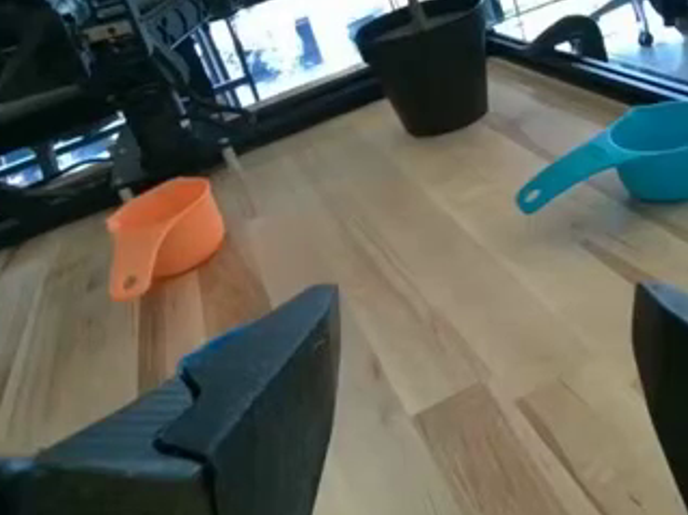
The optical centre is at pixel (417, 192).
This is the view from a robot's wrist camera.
> With the camera at the origin and axes x right, y up, z forward, what are the coordinates of the teal handle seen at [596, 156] in centimeters?
10.1, 2.2, 41.8
> In the camera's frame, with x right, y up, z forward, what is the (x, y, z) position of the orange cup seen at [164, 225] in centimeters?
-19.2, -2.4, 51.0
